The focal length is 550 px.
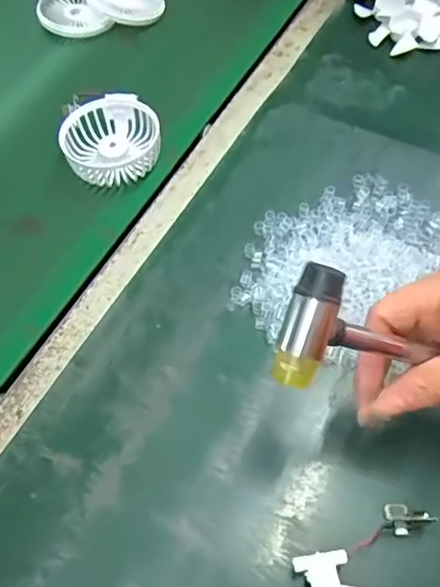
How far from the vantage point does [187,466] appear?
352mm

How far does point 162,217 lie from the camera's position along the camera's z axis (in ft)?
1.565

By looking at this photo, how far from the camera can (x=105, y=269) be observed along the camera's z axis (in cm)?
44.9

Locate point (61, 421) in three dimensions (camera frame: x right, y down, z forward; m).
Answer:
(-0.109, 0.089, 0.372)

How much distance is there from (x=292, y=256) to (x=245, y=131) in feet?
0.525

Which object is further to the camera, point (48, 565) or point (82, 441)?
point (82, 441)

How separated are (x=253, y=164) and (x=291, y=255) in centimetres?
11.9

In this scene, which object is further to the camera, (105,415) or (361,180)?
(361,180)

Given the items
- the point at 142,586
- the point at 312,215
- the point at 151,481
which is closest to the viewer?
the point at 142,586

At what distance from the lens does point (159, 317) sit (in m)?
0.415

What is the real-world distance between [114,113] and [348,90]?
0.229 m

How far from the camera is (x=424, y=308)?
28.9cm

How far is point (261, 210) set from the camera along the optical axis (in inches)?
18.66

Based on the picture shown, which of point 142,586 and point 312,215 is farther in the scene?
point 312,215

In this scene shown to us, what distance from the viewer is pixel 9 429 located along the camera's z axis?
0.372 meters

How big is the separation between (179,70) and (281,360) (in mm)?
534

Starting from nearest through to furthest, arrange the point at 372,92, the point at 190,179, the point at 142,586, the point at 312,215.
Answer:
the point at 142,586, the point at 312,215, the point at 190,179, the point at 372,92

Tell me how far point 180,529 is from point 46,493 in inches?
3.55

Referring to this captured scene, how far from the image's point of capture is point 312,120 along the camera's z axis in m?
0.531

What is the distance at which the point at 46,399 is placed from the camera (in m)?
0.381

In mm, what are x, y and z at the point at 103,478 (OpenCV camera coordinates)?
(-76, 121, 348)

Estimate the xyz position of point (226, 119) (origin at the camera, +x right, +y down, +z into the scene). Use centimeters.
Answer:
(0.6, -16.6, 54.0)

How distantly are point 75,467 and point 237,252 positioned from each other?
20.6cm
